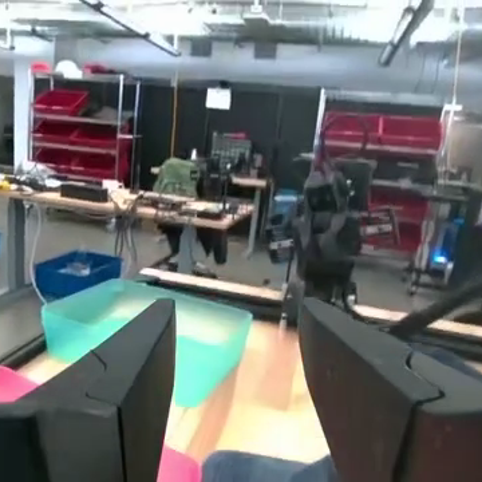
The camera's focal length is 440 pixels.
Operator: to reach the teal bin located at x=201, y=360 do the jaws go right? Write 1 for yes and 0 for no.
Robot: 0
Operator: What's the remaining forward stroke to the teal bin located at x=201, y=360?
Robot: Ignoring sideways offset, the teal bin located at x=201, y=360 is ahead of the fingertips along the tool axis by 36.3 centimetres.
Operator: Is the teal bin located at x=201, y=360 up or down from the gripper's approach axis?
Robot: In the tool frame, pointing straight at the teal bin located at x=201, y=360 requires the gripper to move down.
